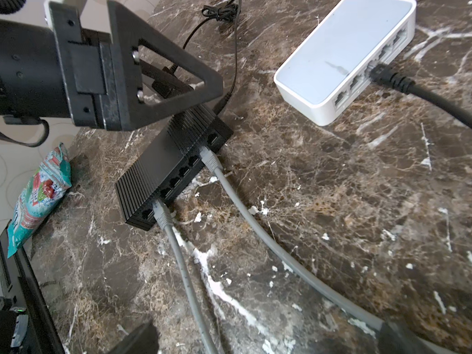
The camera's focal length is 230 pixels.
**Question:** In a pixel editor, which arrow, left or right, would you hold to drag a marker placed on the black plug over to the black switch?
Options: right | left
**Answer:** left

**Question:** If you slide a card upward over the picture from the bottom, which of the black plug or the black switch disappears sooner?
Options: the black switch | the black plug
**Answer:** the black switch

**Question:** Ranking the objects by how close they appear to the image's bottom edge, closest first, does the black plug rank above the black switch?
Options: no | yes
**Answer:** no

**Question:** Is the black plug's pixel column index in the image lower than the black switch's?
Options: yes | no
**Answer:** no

